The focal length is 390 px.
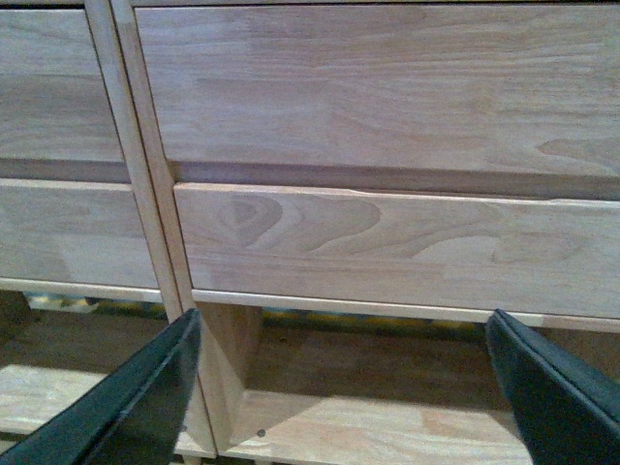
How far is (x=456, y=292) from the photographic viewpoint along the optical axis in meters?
0.417

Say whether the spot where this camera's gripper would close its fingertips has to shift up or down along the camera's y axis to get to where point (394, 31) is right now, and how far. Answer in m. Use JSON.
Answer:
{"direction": "up", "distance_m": 0.177}

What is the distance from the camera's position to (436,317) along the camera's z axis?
17.08 inches

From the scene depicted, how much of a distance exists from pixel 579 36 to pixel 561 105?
0.159ft

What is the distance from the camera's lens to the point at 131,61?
1.073ft

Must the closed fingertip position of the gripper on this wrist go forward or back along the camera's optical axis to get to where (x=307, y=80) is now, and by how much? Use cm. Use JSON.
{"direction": "forward", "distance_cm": 21.5}

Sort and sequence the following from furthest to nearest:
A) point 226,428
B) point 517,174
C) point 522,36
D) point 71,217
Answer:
point 226,428
point 71,217
point 517,174
point 522,36

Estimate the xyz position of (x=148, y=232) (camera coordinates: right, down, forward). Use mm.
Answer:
(-177, -4, 423)

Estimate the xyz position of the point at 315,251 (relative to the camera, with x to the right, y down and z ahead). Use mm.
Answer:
(6, 15, 411)

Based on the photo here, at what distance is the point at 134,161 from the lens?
37.5cm

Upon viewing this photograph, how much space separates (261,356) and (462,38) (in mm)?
704

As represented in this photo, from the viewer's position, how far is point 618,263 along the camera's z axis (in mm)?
374

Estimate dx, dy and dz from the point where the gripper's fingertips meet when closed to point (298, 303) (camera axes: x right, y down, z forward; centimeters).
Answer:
(-2.1, 5.6, 35.4)

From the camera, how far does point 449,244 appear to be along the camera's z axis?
38.6 cm

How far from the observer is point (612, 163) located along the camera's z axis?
322 millimetres

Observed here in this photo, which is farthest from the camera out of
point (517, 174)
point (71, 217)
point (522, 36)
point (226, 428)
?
point (226, 428)

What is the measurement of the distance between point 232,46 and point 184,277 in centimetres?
26.6

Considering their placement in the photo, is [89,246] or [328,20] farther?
[89,246]

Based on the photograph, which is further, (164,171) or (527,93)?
(164,171)

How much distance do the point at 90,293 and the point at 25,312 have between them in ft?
2.109

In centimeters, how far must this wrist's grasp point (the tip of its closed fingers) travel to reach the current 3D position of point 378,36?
26.3

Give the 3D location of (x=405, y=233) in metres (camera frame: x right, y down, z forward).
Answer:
(0.095, -0.003, 0.386)

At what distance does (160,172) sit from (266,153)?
4.44 inches

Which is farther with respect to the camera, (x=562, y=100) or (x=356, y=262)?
(x=356, y=262)

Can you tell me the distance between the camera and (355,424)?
689 millimetres

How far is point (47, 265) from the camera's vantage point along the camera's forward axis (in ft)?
1.568

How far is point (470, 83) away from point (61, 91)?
1.176ft
